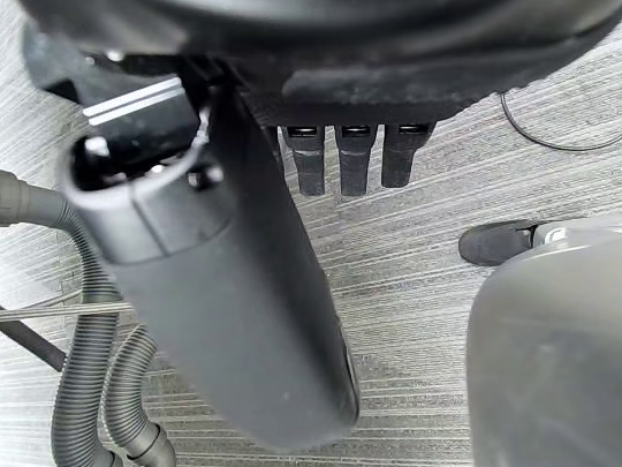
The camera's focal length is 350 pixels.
- foreground pick, pixel (212,182) vs pixel (464,249): pixel (212,182)
- pixel (588,105) z-depth: 18.9 inches
- d(pixel (464,249), pixel (507,148)): 6.8 inches
- camera range to pixel (401,270): 24.1 inches
